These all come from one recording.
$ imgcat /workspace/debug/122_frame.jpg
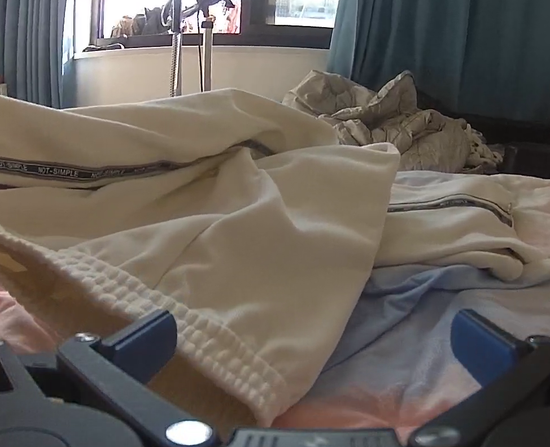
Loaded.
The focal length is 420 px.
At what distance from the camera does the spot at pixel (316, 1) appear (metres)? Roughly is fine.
1.7 meters
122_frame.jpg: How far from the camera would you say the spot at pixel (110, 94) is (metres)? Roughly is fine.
1.8 meters
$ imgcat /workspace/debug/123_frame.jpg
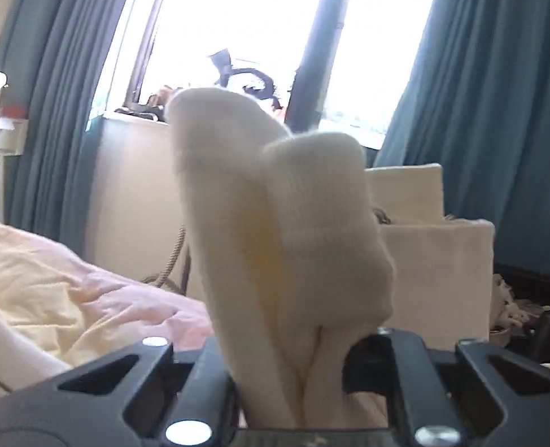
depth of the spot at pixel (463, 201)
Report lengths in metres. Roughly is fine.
1.6 meters
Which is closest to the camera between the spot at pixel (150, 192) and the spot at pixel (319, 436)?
The spot at pixel (319, 436)
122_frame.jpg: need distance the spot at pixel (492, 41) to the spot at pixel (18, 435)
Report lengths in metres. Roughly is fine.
2.0 meters
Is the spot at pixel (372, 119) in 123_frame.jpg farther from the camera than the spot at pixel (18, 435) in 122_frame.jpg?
Yes
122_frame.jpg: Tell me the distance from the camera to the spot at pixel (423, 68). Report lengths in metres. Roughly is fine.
1.6 meters
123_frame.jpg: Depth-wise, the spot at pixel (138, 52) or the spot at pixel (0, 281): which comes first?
The spot at pixel (0, 281)
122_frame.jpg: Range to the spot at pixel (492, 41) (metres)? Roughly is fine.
1.6 meters
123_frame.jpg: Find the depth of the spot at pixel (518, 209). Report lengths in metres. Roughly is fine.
1.6 meters
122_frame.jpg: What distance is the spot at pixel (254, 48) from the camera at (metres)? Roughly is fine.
1.7 meters
